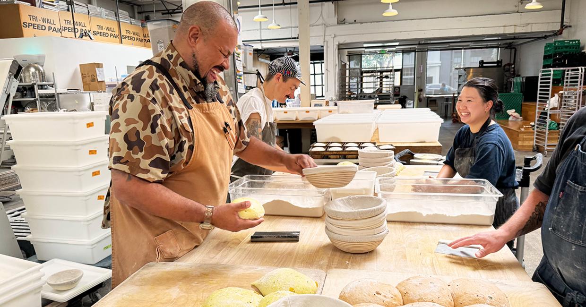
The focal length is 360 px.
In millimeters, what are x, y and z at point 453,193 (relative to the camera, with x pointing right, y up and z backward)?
(796, -198, -1777)

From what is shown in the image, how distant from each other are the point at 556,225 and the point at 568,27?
12335mm

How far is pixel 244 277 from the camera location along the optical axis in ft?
3.90

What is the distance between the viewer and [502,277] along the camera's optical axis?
1.20m

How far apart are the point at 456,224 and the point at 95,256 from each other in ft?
10.3

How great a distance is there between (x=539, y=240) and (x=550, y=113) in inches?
253

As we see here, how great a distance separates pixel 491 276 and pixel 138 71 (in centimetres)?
147

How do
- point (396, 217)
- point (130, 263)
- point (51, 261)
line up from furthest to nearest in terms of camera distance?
point (51, 261) → point (396, 217) → point (130, 263)

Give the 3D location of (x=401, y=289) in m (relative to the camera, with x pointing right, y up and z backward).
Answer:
(0.31, -0.38, -1.01)

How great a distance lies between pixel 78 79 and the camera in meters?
8.73

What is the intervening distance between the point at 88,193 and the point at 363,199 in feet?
9.03

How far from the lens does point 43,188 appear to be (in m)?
3.28

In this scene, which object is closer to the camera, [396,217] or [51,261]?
[396,217]

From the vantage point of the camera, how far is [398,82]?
17656 mm

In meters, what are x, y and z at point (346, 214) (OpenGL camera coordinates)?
(0.20, -0.22, -1.33)

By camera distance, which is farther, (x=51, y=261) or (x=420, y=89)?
(x=420, y=89)

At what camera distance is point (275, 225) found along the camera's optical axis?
1728 mm

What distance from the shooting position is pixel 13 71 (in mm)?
3334

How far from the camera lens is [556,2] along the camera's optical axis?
10.5 meters

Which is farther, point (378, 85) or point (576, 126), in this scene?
point (378, 85)

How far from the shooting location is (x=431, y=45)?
53.7 ft

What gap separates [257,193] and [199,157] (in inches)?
23.0

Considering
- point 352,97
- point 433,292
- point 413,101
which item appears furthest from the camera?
point 413,101
